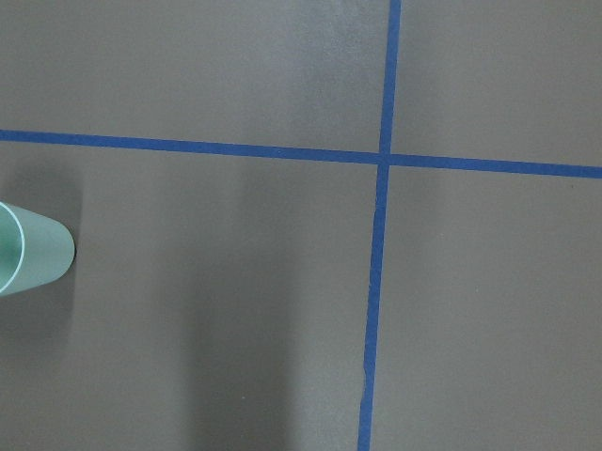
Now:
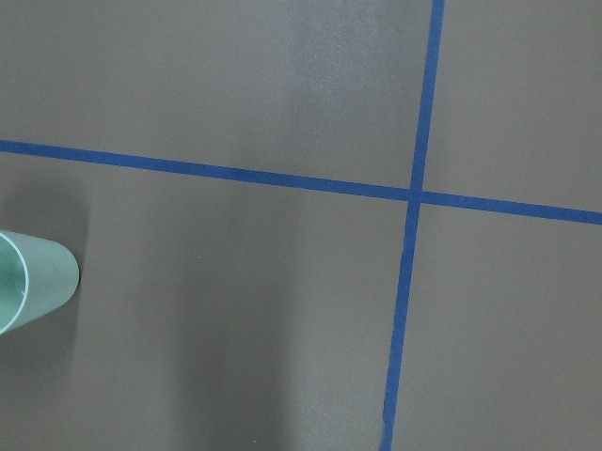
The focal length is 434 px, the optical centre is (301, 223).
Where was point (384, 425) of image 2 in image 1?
[366, 376]
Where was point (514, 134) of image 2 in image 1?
[473, 97]
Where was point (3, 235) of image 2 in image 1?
[4, 206]
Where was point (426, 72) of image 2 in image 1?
[388, 45]
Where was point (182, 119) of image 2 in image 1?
[164, 101]
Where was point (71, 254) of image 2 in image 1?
[67, 229]
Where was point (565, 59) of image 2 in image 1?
[518, 25]
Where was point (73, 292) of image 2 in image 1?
[69, 266]
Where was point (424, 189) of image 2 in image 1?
[392, 152]
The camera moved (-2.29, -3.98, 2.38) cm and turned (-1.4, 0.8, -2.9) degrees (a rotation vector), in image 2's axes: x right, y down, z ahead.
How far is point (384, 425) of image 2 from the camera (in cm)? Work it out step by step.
In image 1: (366, 376)
Lens distortion: small
Corrected for the turn = (366, 376) rotated by (1.4, -0.8, 2.9) degrees = (352, 367)
Disparity in y = 367 - 425 = -58 px
Pixels from centre = 367 - 223 = 144 px
Depth = (focal length · move down - pixels from centre · move ahead) / disparity = (434 · (-3.98) - 144 · 2.38) / (-58) = (-1727.32 - 342.72) / (-58) = -2070.04 / (-58) = 35.7 cm
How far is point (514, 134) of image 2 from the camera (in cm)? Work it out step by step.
In image 1: (473, 97)
Lens distortion: small
Corrected for the turn = (473, 97) rotated by (1.4, -0.8, 2.9) degrees = (474, 95)
Disparity in x = 474 - 514 = -40 px
Pixels from centre = 474 - 301 = 173 px
Depth = (focal length · move right - pixels from centre · move ahead) / disparity = (434 · (-2.29) - 173 · 2.38) / (-40) = (-993.86 - 411.74) / (-40) = -1405.6 / (-40) = 35.1 cm
